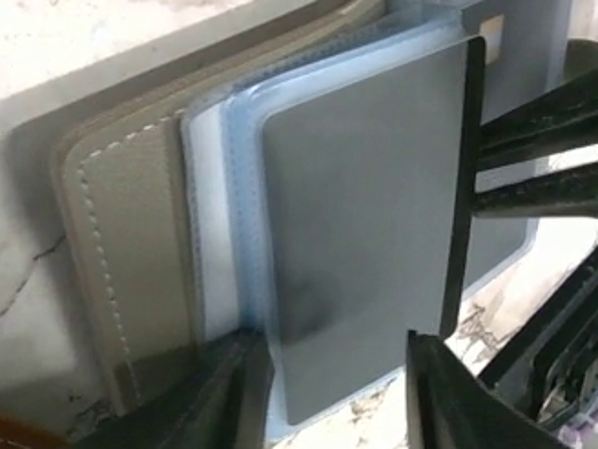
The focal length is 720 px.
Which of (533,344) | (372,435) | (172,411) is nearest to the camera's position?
(172,411)

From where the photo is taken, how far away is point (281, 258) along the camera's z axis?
0.450 feet

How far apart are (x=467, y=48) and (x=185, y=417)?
9.2cm

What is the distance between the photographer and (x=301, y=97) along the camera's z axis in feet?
0.40

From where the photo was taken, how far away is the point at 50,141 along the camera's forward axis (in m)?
0.11

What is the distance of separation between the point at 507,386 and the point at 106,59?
0.27 m

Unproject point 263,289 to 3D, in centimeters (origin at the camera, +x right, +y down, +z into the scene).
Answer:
(-0.7, 1.3, 13.9)

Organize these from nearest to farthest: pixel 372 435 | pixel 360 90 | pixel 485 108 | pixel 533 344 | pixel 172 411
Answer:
pixel 172 411
pixel 360 90
pixel 485 108
pixel 372 435
pixel 533 344

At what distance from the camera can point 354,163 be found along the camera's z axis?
0.452ft

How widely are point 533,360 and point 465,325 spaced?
0.11 m

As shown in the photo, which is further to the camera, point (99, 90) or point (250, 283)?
point (250, 283)

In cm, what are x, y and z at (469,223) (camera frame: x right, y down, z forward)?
(4.2, 0.0, 17.2)

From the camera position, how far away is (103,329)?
12.2 centimetres

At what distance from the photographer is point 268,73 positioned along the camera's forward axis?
0.12m

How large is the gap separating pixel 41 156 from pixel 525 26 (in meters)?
0.12

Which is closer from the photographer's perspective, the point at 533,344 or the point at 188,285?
the point at 188,285

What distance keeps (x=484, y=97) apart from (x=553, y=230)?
0.15 meters

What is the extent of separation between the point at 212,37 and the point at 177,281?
0.04 metres

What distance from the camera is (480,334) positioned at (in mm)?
268

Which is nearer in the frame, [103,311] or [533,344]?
[103,311]

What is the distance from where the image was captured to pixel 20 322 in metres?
0.11

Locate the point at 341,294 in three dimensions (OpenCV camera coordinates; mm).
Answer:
(9, 15, 154)

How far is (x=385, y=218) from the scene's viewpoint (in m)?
0.15
